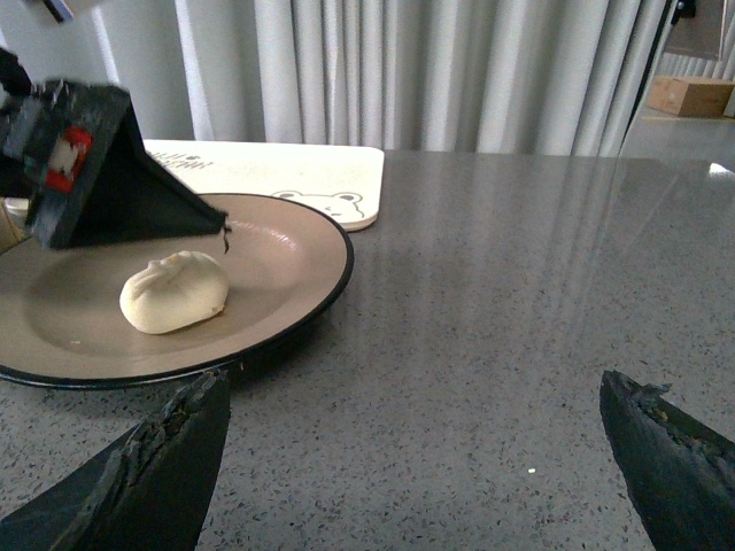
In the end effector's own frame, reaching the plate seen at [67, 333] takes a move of 18.0 centimeters left, 8.6 centimeters down and 13.2 centimeters forward.
